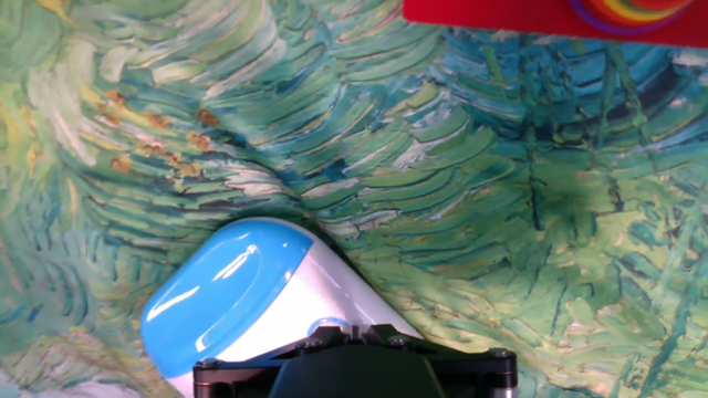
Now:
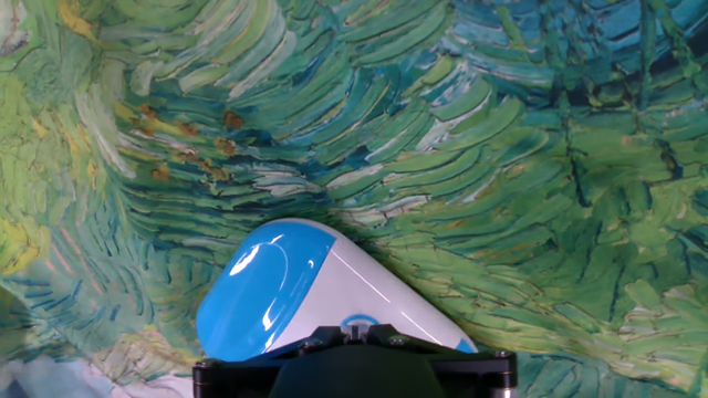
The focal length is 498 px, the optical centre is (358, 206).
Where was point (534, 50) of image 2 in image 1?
[511, 87]
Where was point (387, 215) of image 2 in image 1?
[360, 228]
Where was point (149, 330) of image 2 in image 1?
[76, 331]
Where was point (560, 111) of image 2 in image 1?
[527, 144]
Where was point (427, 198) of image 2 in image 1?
[397, 213]
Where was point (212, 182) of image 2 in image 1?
[179, 178]
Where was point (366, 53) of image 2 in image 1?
[355, 71]
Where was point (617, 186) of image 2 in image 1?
[569, 214]
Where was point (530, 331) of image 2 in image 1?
[480, 341]
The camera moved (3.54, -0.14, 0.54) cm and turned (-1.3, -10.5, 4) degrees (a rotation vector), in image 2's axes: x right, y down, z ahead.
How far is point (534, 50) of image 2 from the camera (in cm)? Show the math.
In image 1: (511, 87)
Lens distortion: small
Without the rotation = (511, 87) rotated by (1.3, 10.5, -4) degrees = (609, 51)
Parallax in x = 609 - 534 = 75 px
Pixels from centre = 609 - 358 = 251 px
Depth = (focal length * move right - pixels from centre * move ahead) / parallax = (498 * 3.54 - 251 * 0.54) / 75 = (1762.92 - 135.54) / 75 = 1627.38 / 75 = 21.7 cm
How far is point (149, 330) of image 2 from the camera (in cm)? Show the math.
In image 1: (76, 331)
Lens distortion: small
Without the rotation = (76, 331) rotated by (1.3, 10.5, -4) degrees = (195, 325)
Parallax in x = 195 - 149 = 46 px
Pixels from centre = 195 - 358 = -163 px
Depth = (focal length * move right - pixels from centre * move ahead) / parallax = (498 * 3.54 - (-163) * 0.54) / 46 = (1762.92 - (-88.02)) / 46 = 1850.94 / 46 = 40.2 cm
